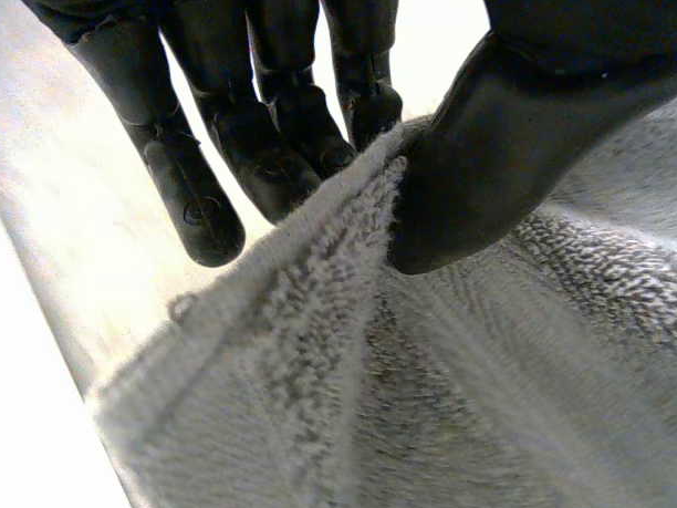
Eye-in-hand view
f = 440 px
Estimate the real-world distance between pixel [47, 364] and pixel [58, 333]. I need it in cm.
~4.2 cm
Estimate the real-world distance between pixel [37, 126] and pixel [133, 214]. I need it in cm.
~21.5 cm
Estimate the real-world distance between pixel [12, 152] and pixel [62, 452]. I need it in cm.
~43.9 cm
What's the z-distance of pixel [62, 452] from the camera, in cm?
~51.2 cm
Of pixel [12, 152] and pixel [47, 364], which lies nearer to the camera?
pixel [47, 364]
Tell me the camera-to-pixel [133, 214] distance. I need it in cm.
~62.8 cm
